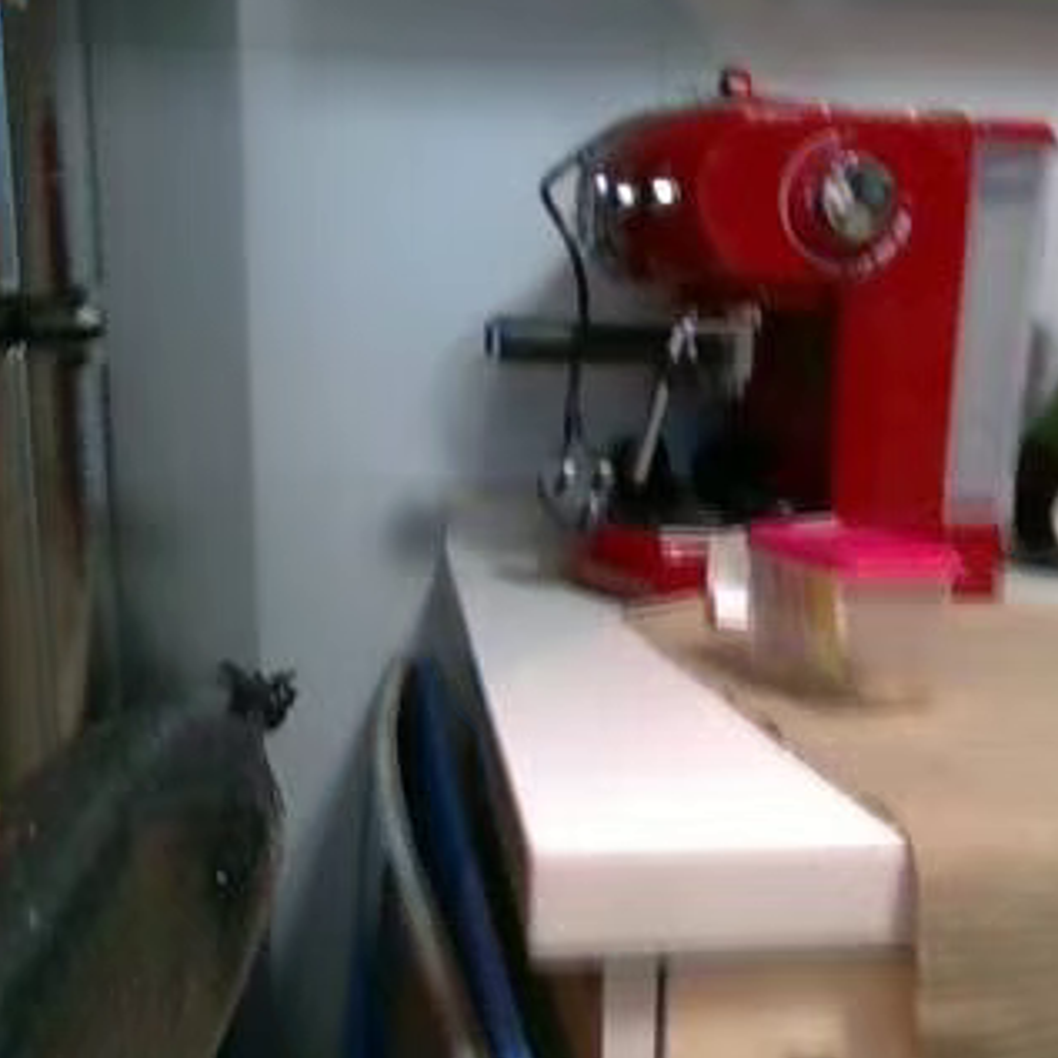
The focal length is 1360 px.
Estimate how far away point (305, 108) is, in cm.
87.2
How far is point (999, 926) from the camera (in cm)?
41.4
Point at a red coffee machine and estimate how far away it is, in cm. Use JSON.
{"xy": [852, 248], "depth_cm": 72.9}
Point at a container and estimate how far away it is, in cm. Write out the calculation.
Location: (846, 599)
Endpoints: (749, 594), (944, 625)
Size in the image = √((944 − 749)² + (625 − 594)²) = 197 px
Real size ≈ 8.3 cm
Distance from the camera = focal length × real size ÷ size in the image = 1360 × 8.3 ÷ 197 = 57.3 cm
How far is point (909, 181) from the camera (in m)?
0.725
